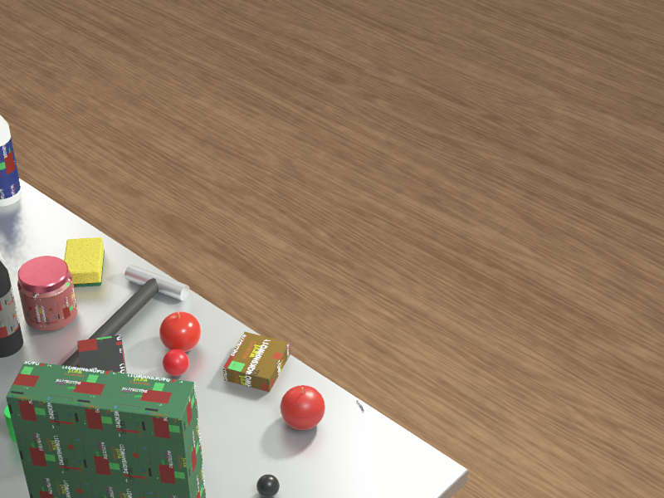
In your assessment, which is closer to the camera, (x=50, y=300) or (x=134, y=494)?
(x=134, y=494)

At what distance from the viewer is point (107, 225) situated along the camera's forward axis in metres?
3.212

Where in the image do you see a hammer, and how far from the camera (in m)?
(135, 302), 1.854 m

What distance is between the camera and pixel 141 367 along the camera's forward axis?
1.774 m

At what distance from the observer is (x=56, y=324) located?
182.4 centimetres

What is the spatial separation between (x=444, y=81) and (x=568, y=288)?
1067mm

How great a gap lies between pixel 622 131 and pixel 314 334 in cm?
131.9

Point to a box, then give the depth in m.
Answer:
(256, 361), 1.746 m

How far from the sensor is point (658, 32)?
4095 millimetres

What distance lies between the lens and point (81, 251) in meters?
1.941

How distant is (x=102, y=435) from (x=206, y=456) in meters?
0.299

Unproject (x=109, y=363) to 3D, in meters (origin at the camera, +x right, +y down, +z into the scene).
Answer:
(-0.318, 0.164, 1.667)

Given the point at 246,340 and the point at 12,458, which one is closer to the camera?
the point at 12,458

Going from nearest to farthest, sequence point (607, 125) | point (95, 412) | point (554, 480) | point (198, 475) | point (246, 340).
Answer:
point (95, 412) → point (198, 475) → point (246, 340) → point (554, 480) → point (607, 125)

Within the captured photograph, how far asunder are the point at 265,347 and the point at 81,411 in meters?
0.469

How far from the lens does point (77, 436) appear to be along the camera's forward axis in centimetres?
136.9

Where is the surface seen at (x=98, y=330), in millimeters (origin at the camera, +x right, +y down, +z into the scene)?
(-361, 126, 1800)

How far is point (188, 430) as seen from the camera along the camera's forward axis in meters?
1.362

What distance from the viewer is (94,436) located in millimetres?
1364
